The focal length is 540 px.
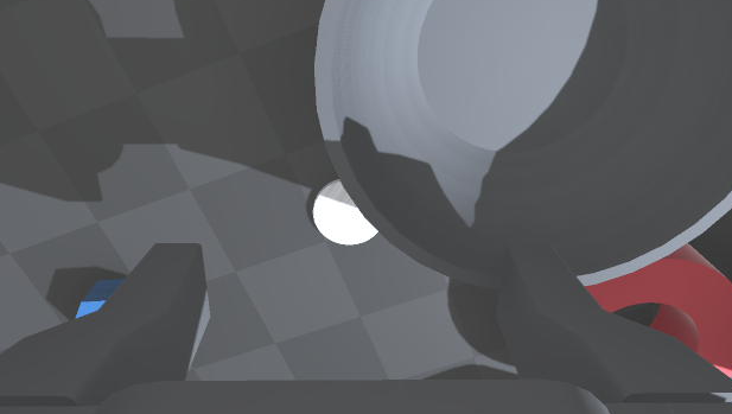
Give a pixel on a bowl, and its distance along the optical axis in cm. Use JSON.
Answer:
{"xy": [565, 70], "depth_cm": 12.4}

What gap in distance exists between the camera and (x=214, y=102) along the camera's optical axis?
13.0cm

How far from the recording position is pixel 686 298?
5.32 inches

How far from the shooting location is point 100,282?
150mm

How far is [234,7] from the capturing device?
12.0cm

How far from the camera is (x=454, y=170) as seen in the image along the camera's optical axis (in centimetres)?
13.0

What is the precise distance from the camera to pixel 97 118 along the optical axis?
0.430 ft

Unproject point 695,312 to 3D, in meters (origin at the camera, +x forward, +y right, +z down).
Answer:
(0.137, 0.084, 0.027)

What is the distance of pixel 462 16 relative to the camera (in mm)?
118

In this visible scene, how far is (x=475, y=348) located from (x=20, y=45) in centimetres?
14.5

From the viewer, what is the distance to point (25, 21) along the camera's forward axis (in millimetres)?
121

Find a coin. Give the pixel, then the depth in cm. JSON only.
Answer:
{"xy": [341, 216], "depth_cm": 14.2}

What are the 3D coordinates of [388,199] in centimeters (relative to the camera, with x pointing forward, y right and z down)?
(11.5, 0.5, -0.2)

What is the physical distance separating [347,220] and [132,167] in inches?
2.22

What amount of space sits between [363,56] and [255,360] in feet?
0.331
